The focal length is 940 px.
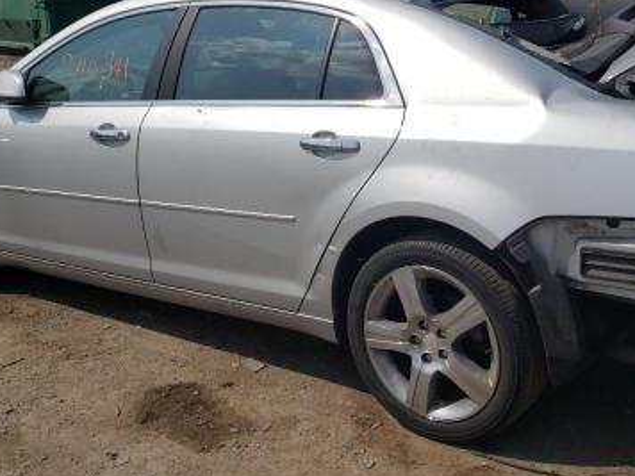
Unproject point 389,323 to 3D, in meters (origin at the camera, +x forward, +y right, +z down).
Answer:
(3.41, 0.26, 0.31)

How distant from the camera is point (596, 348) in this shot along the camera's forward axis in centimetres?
311

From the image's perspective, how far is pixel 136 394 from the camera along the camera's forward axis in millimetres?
3960

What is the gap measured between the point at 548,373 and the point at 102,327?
238 cm

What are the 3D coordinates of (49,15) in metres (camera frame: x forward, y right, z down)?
(13.37, -3.78, -3.15)

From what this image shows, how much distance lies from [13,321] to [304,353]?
151 centimetres

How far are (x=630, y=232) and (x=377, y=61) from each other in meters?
1.11

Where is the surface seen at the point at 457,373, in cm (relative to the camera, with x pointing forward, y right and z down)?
(328, 49, 47)

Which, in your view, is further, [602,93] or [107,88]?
[107,88]

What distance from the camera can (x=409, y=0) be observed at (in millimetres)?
3504

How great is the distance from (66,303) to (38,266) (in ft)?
1.18

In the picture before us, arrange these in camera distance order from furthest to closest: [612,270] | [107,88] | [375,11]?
1. [107,88]
2. [375,11]
3. [612,270]

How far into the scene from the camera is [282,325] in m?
3.82

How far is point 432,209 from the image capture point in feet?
10.3

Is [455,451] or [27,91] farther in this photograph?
[27,91]

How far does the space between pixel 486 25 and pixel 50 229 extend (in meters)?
2.26

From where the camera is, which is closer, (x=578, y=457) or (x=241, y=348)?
(x=578, y=457)

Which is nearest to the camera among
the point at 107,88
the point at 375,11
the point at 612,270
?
the point at 612,270

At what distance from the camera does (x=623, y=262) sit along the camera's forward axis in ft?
9.40

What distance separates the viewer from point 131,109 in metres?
4.08

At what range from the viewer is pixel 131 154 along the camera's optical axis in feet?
13.2

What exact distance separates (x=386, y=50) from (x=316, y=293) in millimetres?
948

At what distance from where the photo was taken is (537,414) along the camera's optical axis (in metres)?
3.59
